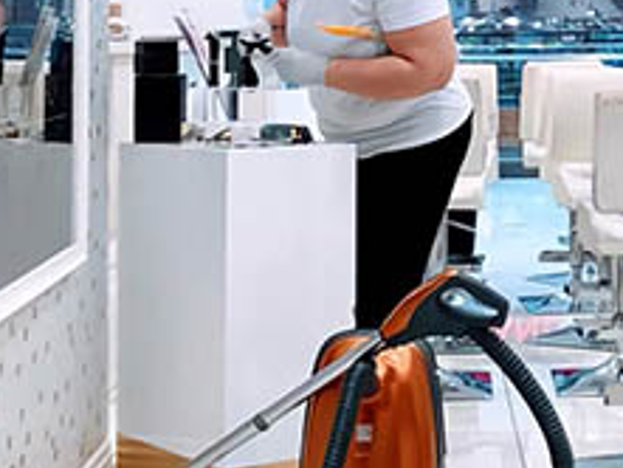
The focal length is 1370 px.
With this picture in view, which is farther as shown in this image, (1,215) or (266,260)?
(266,260)

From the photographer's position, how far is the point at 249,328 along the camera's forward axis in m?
2.90

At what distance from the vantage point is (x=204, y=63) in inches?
125

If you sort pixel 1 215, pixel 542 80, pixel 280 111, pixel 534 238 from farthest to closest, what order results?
1. pixel 534 238
2. pixel 542 80
3. pixel 280 111
4. pixel 1 215

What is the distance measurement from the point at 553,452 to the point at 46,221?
1091 millimetres

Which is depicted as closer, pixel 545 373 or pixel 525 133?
pixel 545 373

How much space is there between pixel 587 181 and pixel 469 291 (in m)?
2.27

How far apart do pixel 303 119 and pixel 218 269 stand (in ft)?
5.30

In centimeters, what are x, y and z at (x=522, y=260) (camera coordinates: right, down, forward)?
(113, 15, 730)

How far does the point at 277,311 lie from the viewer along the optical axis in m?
2.93

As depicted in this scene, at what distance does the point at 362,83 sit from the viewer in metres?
2.86

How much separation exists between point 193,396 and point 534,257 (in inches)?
182

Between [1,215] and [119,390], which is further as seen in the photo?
[119,390]

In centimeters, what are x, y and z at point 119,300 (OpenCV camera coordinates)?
(-42, 14, 314)

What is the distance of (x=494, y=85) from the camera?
559 cm

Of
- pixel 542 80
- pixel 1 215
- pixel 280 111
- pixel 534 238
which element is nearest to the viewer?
pixel 1 215

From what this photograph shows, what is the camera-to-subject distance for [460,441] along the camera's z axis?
3.70 m

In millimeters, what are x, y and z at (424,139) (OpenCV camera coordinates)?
(248, -208, 3020)

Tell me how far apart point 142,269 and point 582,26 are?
652 centimetres

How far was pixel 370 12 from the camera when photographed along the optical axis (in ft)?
9.56

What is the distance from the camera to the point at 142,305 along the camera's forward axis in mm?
3068

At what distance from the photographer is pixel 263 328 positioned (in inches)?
115

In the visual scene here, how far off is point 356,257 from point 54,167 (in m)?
0.70
